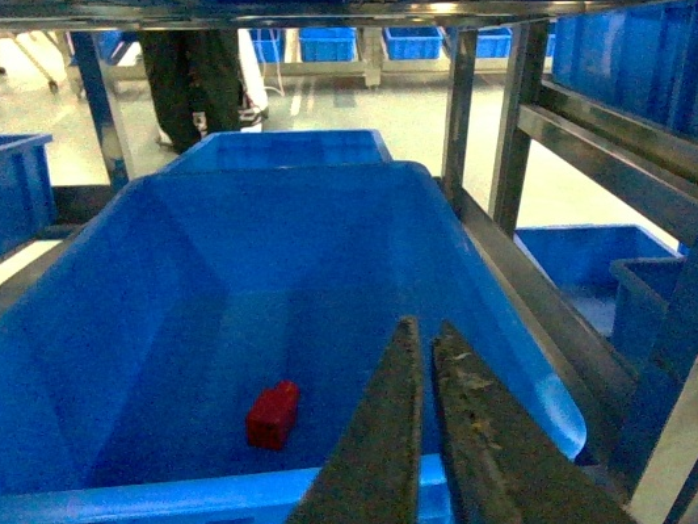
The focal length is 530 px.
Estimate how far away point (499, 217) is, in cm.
106.6
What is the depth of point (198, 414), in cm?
49.3
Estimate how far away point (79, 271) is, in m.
0.423
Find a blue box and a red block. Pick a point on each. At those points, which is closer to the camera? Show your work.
Blue box: at (268, 150), depth ≈ 109.0 cm
Red block: at (272, 419), depth ≈ 43.4 cm
Depths: 43.4 < 109.0
Answer: red block
